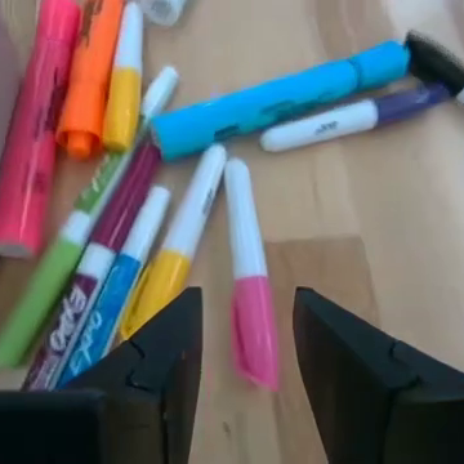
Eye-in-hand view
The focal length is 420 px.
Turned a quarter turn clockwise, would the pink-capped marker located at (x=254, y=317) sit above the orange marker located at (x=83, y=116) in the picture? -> no
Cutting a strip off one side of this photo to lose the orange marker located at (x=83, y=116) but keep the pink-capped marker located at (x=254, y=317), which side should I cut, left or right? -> left
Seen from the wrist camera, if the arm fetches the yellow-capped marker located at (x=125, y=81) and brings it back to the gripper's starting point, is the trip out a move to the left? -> yes
